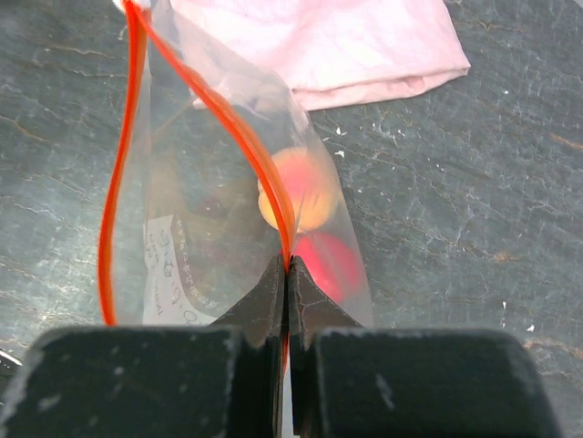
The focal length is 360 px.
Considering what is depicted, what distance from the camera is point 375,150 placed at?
1.307ft

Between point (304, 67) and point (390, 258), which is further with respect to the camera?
point (390, 258)

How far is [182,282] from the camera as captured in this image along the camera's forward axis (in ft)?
1.177

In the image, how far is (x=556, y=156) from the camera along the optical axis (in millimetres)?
439

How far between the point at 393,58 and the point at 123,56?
0.279m

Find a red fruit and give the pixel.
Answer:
(330, 261)

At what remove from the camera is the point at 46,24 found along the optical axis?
0.344m

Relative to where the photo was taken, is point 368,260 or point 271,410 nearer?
point 271,410

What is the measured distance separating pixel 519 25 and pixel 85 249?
1.841 feet

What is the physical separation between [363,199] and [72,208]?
298 mm

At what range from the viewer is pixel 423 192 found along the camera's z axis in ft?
1.335

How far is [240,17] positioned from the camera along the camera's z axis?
0.363m

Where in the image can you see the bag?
(196, 220)

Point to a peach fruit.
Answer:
(305, 192)

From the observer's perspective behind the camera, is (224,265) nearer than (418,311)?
Yes

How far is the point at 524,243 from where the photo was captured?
428 mm

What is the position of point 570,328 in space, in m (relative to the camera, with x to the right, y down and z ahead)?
(0.346, 0.134, 0.436)

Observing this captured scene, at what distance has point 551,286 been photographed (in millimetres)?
433

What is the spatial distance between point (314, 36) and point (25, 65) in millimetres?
283

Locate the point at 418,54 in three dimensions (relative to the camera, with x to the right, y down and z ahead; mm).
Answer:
(138, -179, 382)
